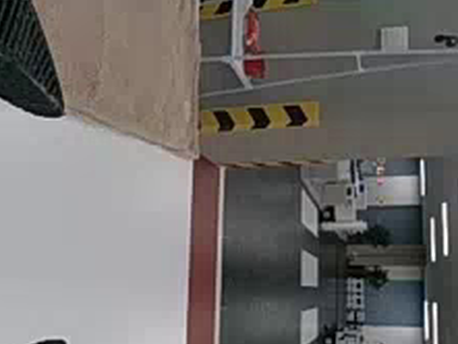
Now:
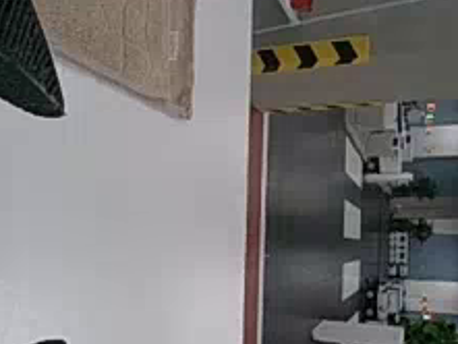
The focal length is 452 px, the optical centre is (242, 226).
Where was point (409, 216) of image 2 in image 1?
[364, 263]
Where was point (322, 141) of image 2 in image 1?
[278, 195]
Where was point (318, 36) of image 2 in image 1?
[270, 100]
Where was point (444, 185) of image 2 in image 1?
[396, 233]
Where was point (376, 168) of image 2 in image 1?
[331, 217]
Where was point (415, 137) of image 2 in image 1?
[368, 187]
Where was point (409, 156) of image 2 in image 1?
[363, 205]
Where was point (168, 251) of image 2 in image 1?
out of view
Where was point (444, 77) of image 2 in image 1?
[388, 140]
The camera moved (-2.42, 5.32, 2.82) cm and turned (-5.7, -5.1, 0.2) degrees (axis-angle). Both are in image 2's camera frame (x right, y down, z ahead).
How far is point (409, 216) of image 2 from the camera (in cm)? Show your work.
Same point in image 1: (364, 263)
Lens distortion: small
With the camera's turn undone = (364, 263) rotated by (5.7, 5.1, -0.2) degrees = (408, 218)
Disparity in y = 218 - 216 = 2 px, too small to triangulate
Estimated depth ~ 1197.4 cm
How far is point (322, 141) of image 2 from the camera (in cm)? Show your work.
Same point in image 1: (278, 195)
Lens distortion: small
With the camera's turn undone = (278, 195) rotated by (5.7, 5.1, -0.2) degrees = (319, 149)
Disparity in y = 149 - 141 = 8 px, too small to triangulate
Estimated depth ~ 508.1 cm
